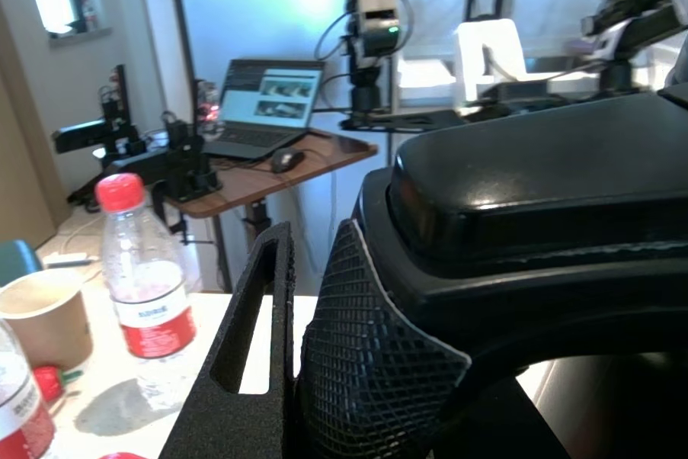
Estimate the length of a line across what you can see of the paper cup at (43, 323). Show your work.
Real span ≈ 9.6 cm
Endpoints: (35, 273), (51, 365)
Span in pixels = √((51 - 35)² + (365 - 273)²) = 93 px
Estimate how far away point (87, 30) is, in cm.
319.8
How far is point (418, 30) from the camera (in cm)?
148.2
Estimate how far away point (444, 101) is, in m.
1.442
